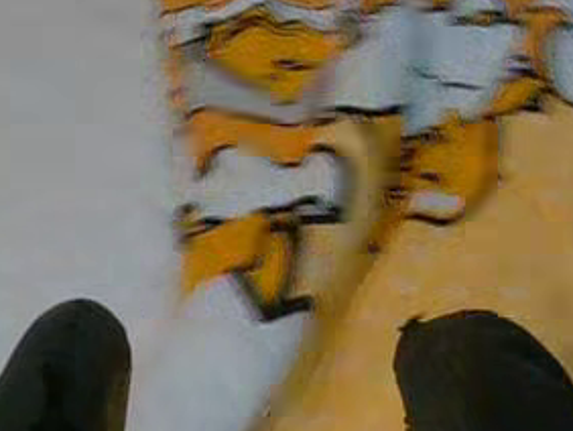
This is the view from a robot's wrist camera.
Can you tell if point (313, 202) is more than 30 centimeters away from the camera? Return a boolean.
True
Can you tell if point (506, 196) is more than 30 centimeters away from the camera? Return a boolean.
True
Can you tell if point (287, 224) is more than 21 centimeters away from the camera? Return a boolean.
True
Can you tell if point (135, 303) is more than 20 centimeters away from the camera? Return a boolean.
True
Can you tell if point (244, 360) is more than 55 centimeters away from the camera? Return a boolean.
False
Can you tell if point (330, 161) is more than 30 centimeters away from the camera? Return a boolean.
True
